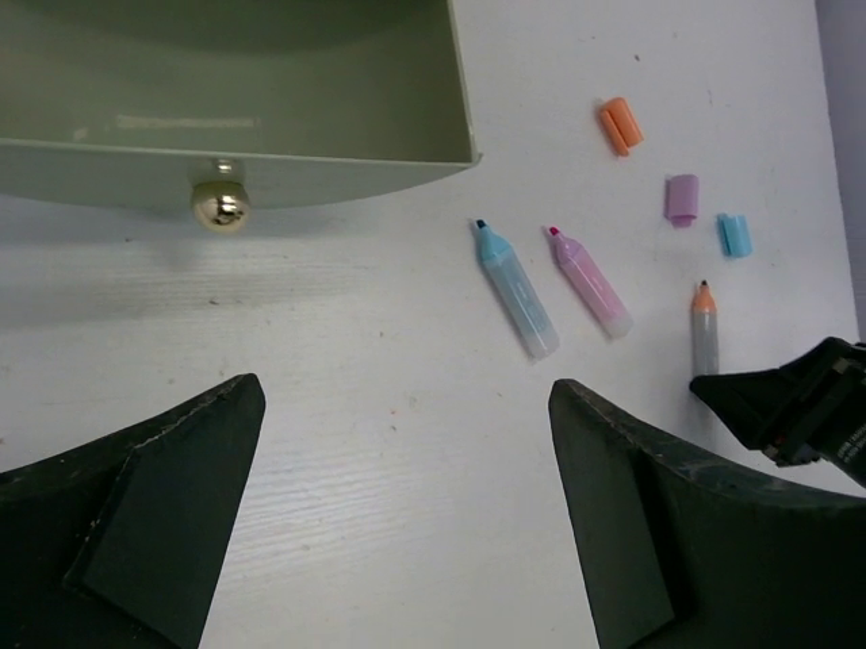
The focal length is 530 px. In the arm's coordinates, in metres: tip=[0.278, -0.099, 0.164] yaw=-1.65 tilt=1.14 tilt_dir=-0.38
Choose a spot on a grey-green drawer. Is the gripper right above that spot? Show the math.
Grey-green drawer: at (271, 162)
Going straight down, the gripper lands at: (259, 400)
Gap right in the image ≈ -0.025 m (as if seen from straight overhead; perspective puts the point's pixel right of the landing spot)
Gap up in the image ≈ 0.085 m
Image right, in the arm's axes = (cos(yaw), sin(yaw)) = (cos(-1.65), sin(-1.65)) = (-0.079, -0.997)
Image up, in the arm's axes = (-sin(yaw), cos(yaw)) = (0.997, -0.079)
Move = gap right · image right + gap up · image up = -0.025 · (-0.079, -0.997) + 0.085 · (0.997, -0.079) = (0.087, 0.018) m
Goal = tip + move = (0.278, -0.099) + (0.087, 0.018) = (0.365, -0.081) m
Distance to move = √(0.087² + 0.018²) = 0.089 m
Lined up (within 0.02 m)? 0.089 ≥ 0.02, so no
